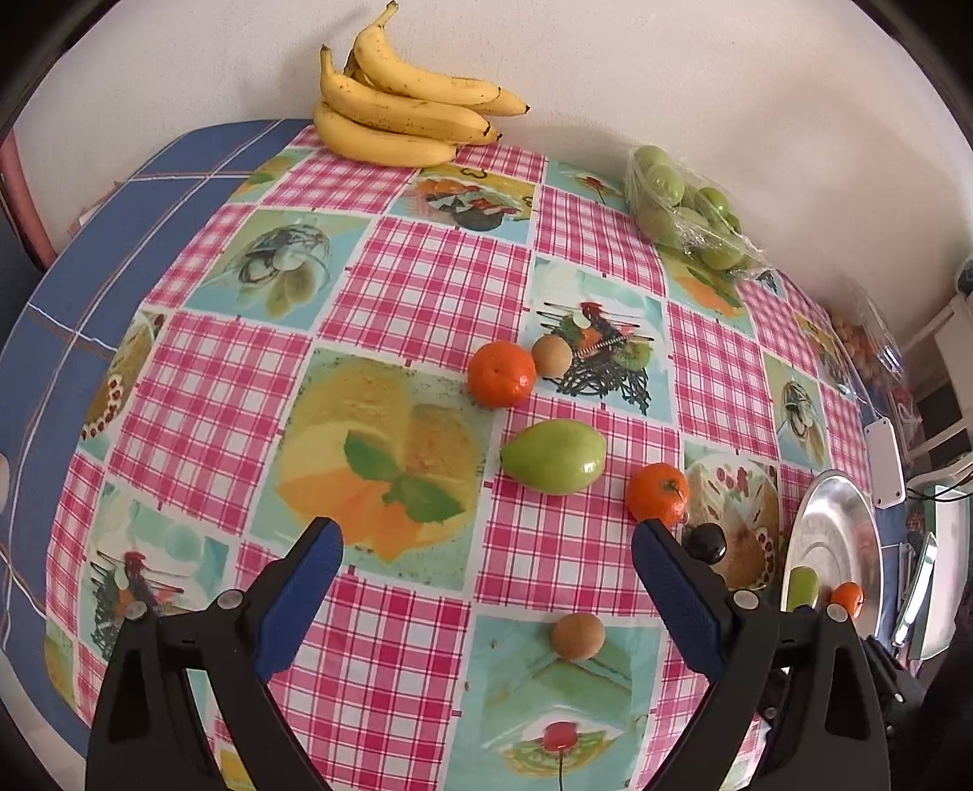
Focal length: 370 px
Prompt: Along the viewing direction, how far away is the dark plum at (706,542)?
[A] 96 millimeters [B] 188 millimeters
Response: B

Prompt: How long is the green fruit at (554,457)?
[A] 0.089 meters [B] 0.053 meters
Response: B

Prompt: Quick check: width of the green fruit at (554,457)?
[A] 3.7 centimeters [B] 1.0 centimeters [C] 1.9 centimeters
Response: A

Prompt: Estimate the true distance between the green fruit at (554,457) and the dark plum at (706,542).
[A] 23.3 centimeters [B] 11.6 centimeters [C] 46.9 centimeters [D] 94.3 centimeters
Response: B

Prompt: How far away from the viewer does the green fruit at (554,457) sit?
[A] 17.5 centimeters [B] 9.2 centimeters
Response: A

